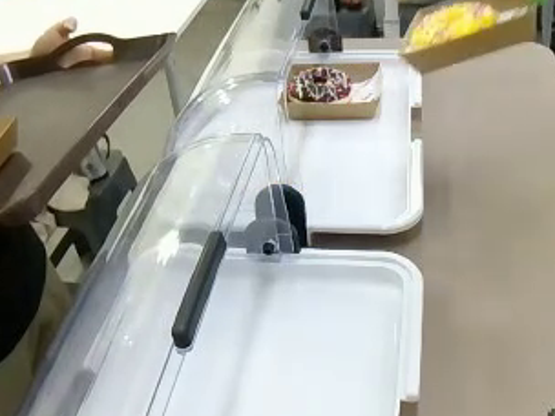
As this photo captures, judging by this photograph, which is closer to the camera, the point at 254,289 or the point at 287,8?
the point at 254,289

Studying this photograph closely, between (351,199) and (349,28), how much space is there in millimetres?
1997

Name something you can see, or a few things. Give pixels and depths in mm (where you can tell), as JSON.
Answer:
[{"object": "dark serving tray", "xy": [59, 114]}, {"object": "yellow sprinkled donut", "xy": [455, 22], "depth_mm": 644}]

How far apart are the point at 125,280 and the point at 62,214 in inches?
51.73

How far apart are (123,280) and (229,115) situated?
0.218m

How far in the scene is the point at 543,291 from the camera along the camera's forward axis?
63.0cm

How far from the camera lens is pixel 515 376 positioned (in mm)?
554

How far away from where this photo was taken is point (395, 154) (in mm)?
838

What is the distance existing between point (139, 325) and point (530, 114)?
0.702m

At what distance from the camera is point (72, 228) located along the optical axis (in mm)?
1720

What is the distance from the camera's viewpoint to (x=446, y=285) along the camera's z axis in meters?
0.654

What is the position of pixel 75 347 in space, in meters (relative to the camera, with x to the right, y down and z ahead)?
(-0.137, 0.093, 0.426)

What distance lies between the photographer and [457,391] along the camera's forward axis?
550 mm

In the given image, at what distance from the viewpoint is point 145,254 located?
0.467 meters

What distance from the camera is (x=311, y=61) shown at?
1037 millimetres

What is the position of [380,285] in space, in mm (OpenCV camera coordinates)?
(103, 77, 652)

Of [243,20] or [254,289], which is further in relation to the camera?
[243,20]

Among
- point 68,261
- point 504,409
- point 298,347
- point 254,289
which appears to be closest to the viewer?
point 504,409
